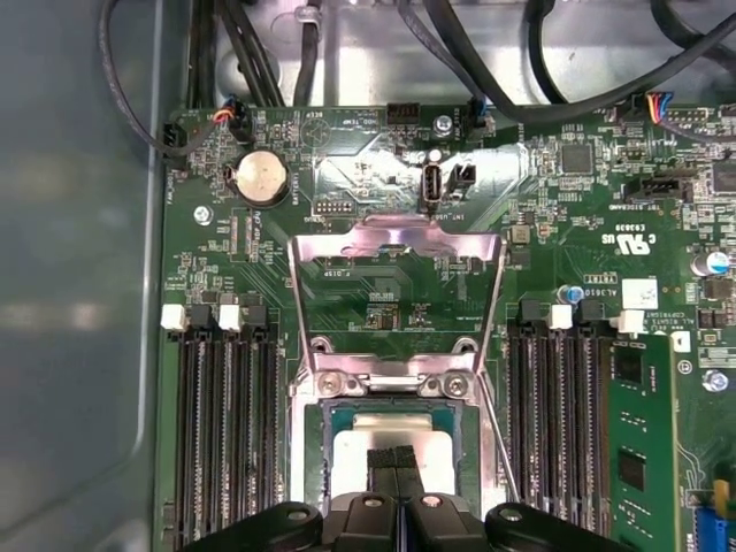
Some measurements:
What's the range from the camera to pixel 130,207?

roughly 0.163 m

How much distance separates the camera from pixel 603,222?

roughly 0.175 m

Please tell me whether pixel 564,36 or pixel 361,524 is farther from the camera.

pixel 564,36

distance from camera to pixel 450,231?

roughly 0.175 m

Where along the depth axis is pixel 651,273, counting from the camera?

roughly 0.173 m

